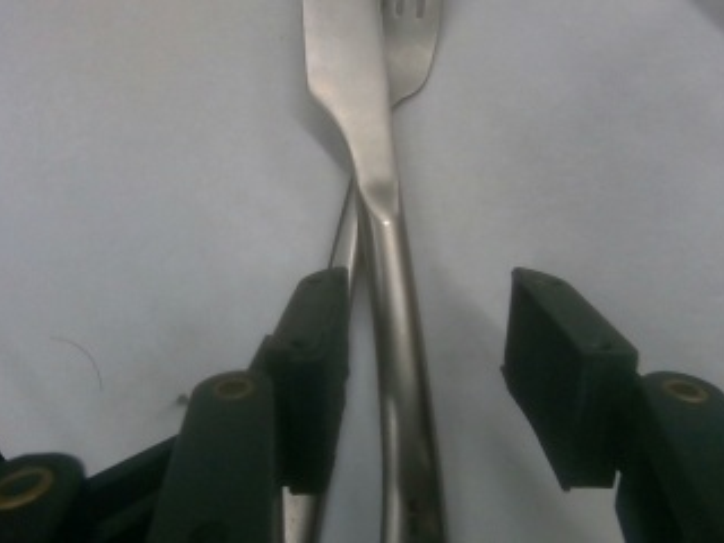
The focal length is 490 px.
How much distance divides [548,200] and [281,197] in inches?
2.85

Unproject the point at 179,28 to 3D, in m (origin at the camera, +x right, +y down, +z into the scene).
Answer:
(-0.053, -0.071, 0.146)

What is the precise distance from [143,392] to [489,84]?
0.413 ft

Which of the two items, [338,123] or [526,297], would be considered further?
[338,123]

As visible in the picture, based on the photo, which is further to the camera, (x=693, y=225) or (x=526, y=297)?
(x=693, y=225)

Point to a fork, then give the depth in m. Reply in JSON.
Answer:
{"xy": [415, 35], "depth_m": 0.138}

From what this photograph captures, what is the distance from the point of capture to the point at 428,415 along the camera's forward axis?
0.120 meters

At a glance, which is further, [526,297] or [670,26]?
[670,26]

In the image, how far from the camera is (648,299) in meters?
0.124

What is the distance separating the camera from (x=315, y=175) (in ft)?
0.448

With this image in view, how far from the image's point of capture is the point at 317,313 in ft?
0.272

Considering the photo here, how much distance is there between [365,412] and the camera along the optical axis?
0.126 metres

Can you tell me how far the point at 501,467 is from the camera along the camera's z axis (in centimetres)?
12.2

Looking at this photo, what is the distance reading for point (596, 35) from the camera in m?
0.135

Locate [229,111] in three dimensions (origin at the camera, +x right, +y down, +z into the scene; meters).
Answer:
(-0.037, -0.045, 0.141)

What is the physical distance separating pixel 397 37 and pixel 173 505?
0.130 meters

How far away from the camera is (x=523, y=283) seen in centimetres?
8.8

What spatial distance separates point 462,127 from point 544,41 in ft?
0.114

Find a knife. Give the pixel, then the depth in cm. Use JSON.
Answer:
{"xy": [385, 238], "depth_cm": 12.2}
